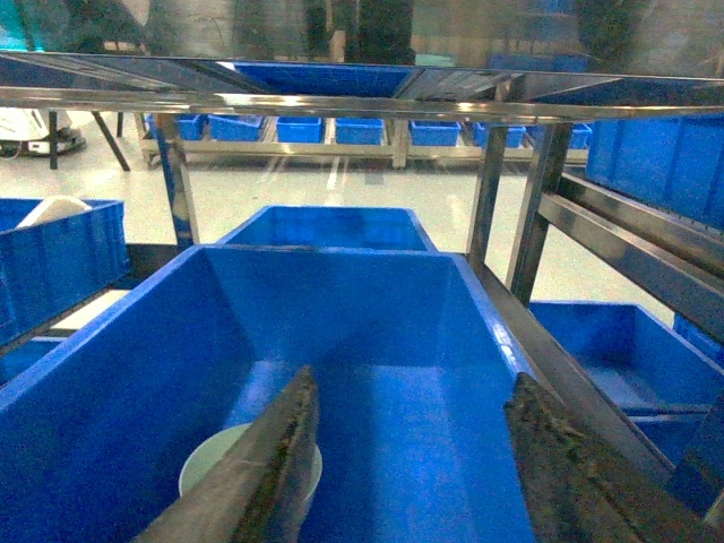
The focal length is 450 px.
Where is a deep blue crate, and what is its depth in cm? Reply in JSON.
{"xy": [277, 225], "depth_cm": 102.2}
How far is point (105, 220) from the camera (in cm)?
95.4
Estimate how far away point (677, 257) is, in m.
0.564
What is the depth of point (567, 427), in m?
0.078
